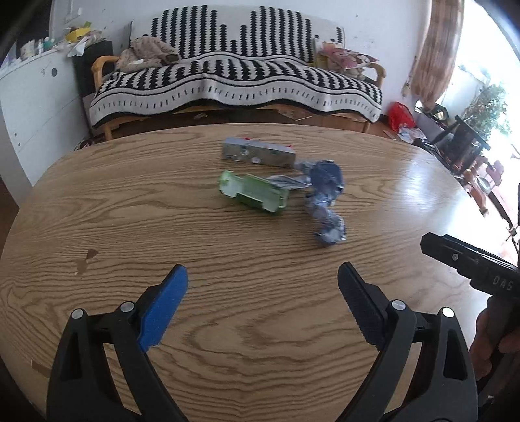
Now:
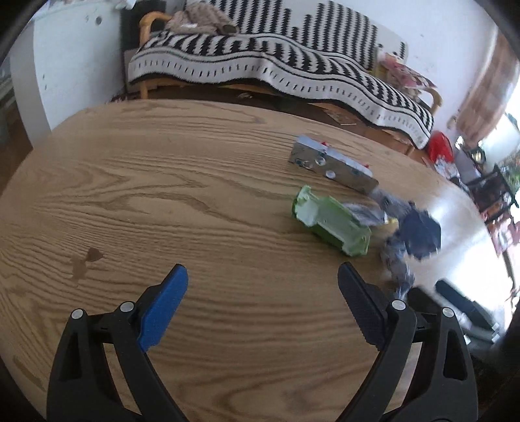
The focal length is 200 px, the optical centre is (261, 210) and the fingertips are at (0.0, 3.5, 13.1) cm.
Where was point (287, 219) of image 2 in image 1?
[221, 199]
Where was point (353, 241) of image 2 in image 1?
[275, 202]
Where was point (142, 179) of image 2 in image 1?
[117, 197]
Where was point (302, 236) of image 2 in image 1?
[234, 208]
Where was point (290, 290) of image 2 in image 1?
[227, 246]
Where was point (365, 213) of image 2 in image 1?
[286, 181]
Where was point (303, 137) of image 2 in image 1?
[230, 138]
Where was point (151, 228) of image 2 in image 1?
[127, 226]
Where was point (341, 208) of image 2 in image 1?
[261, 180]
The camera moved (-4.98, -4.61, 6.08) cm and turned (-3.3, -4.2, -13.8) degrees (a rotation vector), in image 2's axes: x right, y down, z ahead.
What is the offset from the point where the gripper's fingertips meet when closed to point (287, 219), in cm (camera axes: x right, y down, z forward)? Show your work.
In image 1: (221, 199)
Lens distortion: small
Without the rotation = (221, 199) rotated by (3.3, 4.2, 13.8) degrees = (241, 180)
Shift in x = 241 - 287 = -46 px
Pixels from centre = 241 - 261 = -20 px
Depth = (focal length * move right - pixels from centre * move ahead) / shift = (200 * (-4.98) - (-20) * 6.08) / (-46) = (-996 - (-121.6)) / (-46) = -874.4 / (-46) = 19.0 cm
Right of the camera = (x - centre x) * depth / focal length = (287 - 261) * 19.0 / 200 = 2.5 cm
Down from the camera = (y - centre y) * depth / focal length = (219 - 210) * 19.0 / 200 = 0.9 cm
From the fingertips = (right, down, depth) - fingertips = (2.5, 0.9, 19.0) - (0.0, 3.5, 13.1) = (2.5, -2.6, 5.9) cm
If I closed now, would that point be between the fingertips? no
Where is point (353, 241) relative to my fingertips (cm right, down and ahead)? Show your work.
In image 1: (275, 202)
Lens distortion: too large to triangulate
Depth: about 17.1 cm
Right of the camera: about 8.5 cm
Down from the camera: about 2.9 cm
From the fingertips = (right, down, depth) - fingertips = (8.5, 2.9, 17.1) - (0.0, 3.5, 13.1) = (8.5, -0.6, 4.0) cm
If I closed now, would that point be between the fingertips? no
